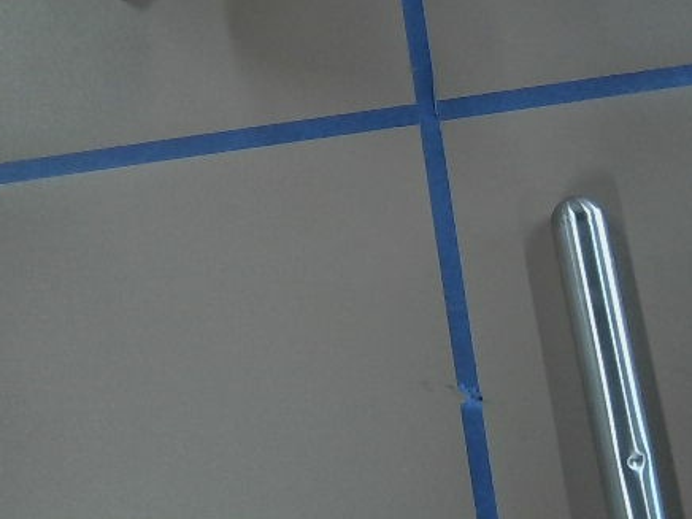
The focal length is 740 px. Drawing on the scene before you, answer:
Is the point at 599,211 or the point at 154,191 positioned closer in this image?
the point at 599,211

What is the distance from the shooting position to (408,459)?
1.128ft

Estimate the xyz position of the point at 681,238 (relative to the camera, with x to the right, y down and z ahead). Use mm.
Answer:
(157, -10, 334)

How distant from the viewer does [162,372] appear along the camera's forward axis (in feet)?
1.167

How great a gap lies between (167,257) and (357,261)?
90mm

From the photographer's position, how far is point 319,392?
348 millimetres

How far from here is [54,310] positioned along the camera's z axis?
0.361 meters

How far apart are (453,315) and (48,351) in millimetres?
191

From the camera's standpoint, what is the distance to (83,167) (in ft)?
1.183

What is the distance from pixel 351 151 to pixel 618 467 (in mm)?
189

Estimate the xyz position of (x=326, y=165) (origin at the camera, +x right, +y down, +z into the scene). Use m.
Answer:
(-0.009, -0.044, 0.350)

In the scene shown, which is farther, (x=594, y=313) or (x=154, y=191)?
(x=154, y=191)

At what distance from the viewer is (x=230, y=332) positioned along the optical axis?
0.353 meters

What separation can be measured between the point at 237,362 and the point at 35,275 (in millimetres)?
104

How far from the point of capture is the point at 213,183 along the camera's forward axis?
0.355 metres

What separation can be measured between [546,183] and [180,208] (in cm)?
17.3

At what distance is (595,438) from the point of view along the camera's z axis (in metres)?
0.328

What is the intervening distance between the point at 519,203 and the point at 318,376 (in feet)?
0.409

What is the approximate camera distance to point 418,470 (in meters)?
0.343

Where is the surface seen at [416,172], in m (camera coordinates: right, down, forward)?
(0.033, -0.041, 0.346)

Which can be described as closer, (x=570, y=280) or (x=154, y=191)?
(x=570, y=280)
